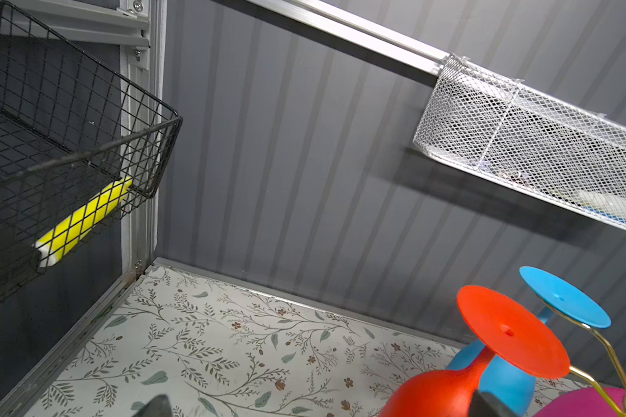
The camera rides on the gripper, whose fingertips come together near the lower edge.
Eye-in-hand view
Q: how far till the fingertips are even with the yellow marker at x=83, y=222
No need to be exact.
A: Around 13 cm
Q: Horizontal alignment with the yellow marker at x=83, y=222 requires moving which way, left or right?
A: Left
